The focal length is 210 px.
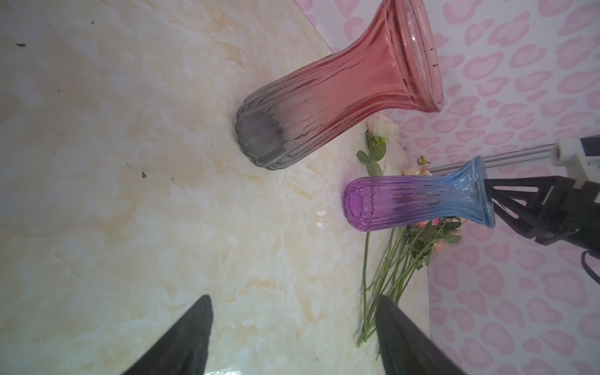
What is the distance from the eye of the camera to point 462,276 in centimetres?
71.8

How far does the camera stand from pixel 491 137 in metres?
0.681

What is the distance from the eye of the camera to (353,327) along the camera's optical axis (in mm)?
402

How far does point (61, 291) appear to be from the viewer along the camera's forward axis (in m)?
0.159

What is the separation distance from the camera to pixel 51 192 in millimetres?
163

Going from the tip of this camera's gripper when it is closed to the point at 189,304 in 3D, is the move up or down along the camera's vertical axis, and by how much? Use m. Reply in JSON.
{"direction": "down", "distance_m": 0.062}

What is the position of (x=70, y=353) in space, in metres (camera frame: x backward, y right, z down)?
(-0.157, -0.167, 0.117)

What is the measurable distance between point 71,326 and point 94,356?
2.9cm

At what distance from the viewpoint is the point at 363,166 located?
52.3 centimetres

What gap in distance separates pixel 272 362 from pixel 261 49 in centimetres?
42.8

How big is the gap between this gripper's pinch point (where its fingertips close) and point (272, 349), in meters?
0.236

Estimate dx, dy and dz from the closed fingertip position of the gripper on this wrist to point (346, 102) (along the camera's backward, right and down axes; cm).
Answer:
(-9.9, 5.1, -12.4)

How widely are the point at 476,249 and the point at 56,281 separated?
3.260 feet

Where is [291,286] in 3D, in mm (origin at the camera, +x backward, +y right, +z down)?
(-312, -1, 137)

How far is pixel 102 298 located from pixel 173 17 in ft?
0.939

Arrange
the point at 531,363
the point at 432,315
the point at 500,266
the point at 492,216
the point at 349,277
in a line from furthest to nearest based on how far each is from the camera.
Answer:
the point at 432,315 > the point at 500,266 > the point at 531,363 > the point at 349,277 > the point at 492,216

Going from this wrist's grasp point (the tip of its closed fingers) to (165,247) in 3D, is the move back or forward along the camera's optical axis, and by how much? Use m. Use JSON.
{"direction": "forward", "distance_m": 0.115}

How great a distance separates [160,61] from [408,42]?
0.802 feet

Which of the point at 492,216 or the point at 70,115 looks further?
the point at 492,216

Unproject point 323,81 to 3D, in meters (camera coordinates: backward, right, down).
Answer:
(-0.193, 0.029, -0.091)

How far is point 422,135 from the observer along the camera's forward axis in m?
0.730

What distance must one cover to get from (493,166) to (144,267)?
1.029 metres

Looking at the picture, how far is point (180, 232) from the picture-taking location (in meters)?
0.221

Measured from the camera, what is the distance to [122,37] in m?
0.211

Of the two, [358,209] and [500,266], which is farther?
[500,266]

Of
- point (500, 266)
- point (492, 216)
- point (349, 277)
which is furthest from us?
point (500, 266)
